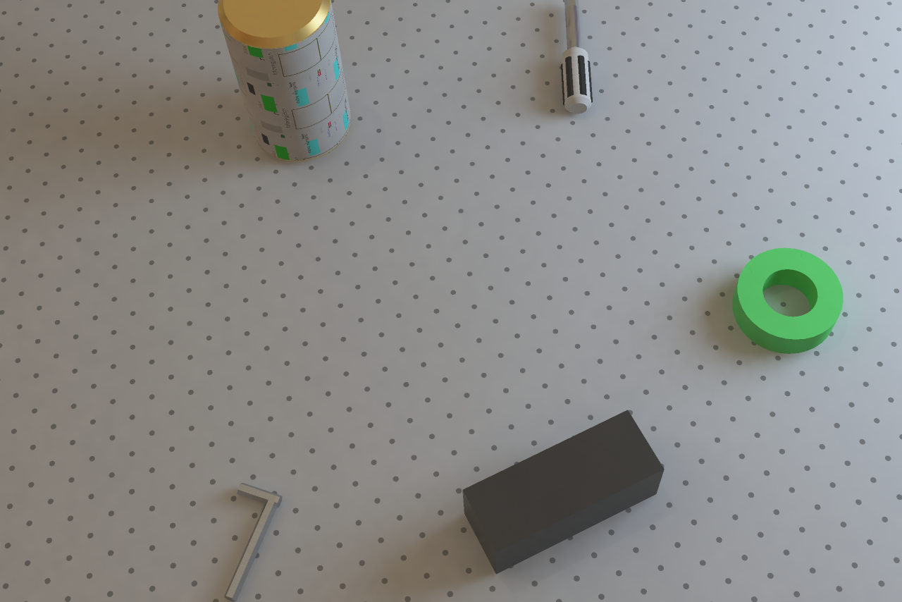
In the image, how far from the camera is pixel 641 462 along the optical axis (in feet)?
2.225

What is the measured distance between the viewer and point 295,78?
74.9cm

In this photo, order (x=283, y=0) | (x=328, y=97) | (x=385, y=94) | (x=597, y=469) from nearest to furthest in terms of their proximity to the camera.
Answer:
1. (x=597, y=469)
2. (x=283, y=0)
3. (x=328, y=97)
4. (x=385, y=94)

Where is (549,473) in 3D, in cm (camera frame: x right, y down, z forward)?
(5.3, 9.2, 67.7)

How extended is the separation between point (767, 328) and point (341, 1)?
0.379m

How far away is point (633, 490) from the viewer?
2.240ft

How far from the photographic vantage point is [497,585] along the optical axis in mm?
689

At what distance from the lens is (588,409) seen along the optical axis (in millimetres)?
736

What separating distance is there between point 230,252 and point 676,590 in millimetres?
340

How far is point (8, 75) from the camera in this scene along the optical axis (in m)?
0.869

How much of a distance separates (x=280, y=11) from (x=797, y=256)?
0.339 meters

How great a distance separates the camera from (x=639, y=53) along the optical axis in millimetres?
859

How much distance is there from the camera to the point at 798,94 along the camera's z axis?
0.838 meters

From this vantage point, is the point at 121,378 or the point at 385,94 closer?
the point at 121,378

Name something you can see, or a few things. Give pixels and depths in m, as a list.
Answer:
- hex key (255, 537): 0.700 m
- block (561, 490): 0.672 m

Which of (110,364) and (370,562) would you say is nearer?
(370,562)

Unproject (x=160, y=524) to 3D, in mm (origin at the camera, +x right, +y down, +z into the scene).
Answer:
(-164, 126, 712)

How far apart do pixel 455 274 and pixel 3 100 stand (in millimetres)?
339
